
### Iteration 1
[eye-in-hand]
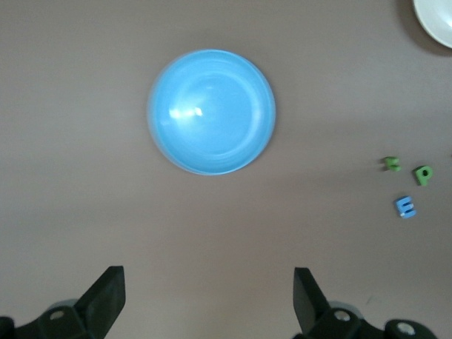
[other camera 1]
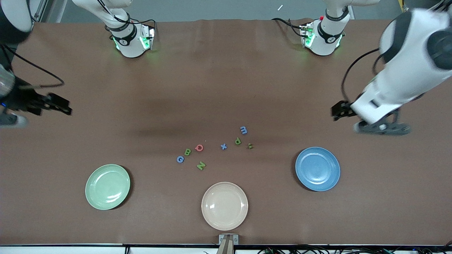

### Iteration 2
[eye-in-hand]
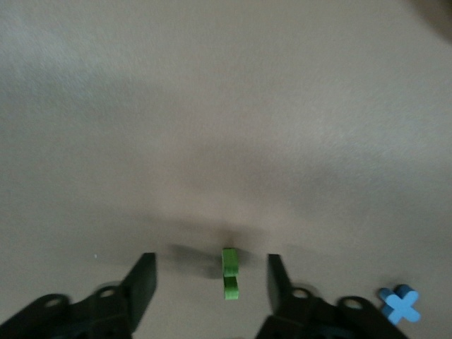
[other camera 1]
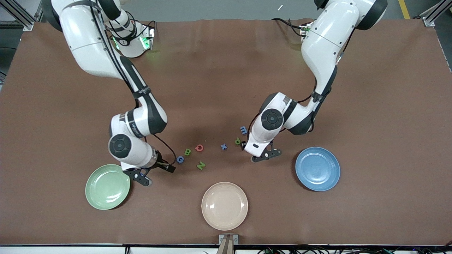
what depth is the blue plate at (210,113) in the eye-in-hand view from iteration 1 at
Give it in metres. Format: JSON {"result_m": 0.484}
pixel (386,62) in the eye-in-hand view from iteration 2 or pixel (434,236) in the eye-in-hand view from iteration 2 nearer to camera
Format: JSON {"result": "pixel (386,62) in the eye-in-hand view from iteration 2"}
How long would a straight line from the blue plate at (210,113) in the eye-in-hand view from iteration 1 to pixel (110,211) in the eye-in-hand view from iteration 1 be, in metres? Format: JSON {"result_m": 0.260}
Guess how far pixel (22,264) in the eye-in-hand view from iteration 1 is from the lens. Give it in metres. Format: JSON {"result_m": 0.556}
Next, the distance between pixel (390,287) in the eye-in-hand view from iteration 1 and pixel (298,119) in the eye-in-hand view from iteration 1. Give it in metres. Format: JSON {"result_m": 0.365}
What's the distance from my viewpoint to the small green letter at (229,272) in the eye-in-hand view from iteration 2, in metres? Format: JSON {"result_m": 0.158}
